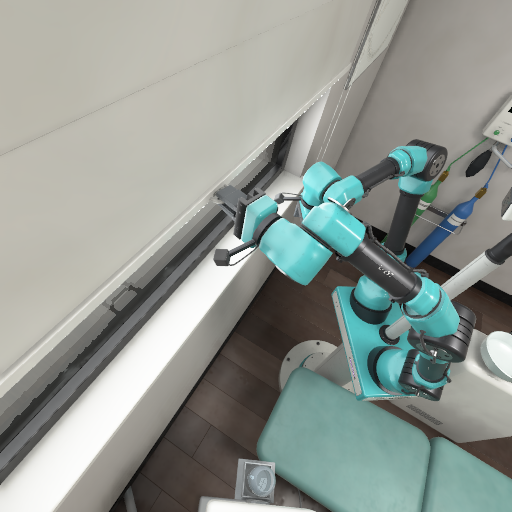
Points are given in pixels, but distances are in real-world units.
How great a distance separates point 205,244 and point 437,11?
1.828 meters

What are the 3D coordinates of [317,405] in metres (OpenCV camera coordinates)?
(0.304, 0.739, 1.492)

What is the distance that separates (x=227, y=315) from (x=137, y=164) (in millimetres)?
1247

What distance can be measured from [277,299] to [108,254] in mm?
1917

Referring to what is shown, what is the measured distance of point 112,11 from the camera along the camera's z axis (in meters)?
0.250

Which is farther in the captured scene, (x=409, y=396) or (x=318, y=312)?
(x=318, y=312)

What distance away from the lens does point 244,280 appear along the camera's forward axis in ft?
4.837

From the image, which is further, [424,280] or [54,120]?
[424,280]

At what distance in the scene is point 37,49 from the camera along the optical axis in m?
0.217

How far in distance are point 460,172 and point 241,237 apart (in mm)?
2166

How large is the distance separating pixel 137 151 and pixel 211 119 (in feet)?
0.507

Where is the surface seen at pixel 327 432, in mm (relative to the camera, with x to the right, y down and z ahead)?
(335, 827, 1414)

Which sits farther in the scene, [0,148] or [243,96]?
[243,96]

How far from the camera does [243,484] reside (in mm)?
1052

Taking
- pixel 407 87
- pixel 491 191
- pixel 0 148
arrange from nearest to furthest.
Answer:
pixel 0 148, pixel 407 87, pixel 491 191

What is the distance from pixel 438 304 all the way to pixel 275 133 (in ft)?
1.671

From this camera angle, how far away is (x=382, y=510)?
48.75 inches

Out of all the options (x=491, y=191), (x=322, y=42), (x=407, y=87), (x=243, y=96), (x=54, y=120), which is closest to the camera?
(x=54, y=120)

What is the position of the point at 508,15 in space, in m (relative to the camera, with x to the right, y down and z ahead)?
(1.270, -1.210, 1.519)

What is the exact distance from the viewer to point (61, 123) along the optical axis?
25.9 cm

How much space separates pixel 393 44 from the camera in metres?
1.820

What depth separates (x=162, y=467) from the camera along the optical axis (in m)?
1.564

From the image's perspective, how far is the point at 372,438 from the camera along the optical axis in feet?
4.603
